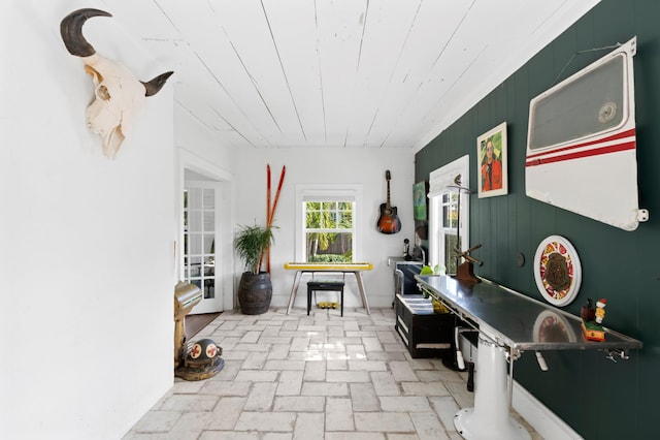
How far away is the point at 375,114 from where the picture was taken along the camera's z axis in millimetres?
3240

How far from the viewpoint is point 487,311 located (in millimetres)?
1685

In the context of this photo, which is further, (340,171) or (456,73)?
(340,171)

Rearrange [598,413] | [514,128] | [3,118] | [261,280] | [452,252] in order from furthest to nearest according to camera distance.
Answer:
[261,280] → [452,252] → [514,128] → [598,413] → [3,118]

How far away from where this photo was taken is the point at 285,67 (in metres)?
2.26

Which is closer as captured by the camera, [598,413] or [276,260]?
[598,413]

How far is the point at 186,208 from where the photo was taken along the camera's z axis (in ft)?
14.2

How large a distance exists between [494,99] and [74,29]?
2565mm

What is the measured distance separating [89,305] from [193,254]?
2.89 meters

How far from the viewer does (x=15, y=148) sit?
1176 mm

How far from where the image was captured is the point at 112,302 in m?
1.68

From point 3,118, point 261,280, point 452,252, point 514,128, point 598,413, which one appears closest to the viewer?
point 3,118

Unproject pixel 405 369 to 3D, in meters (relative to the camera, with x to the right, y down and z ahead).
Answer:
(0.65, 1.28, 2.63)

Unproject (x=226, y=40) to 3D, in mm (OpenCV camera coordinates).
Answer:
(-649, -1121, 1921)

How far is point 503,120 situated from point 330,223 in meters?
2.99

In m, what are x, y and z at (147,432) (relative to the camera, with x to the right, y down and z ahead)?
(-1.10, 1.28, 1.85)

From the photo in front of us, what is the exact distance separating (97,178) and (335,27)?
1547mm

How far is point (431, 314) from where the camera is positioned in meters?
2.80

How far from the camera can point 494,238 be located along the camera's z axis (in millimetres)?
2352

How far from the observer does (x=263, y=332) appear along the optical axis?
356 centimetres

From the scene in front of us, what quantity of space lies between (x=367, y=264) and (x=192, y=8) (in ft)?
11.3

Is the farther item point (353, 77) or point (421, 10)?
point (353, 77)

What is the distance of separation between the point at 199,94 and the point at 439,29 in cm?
201
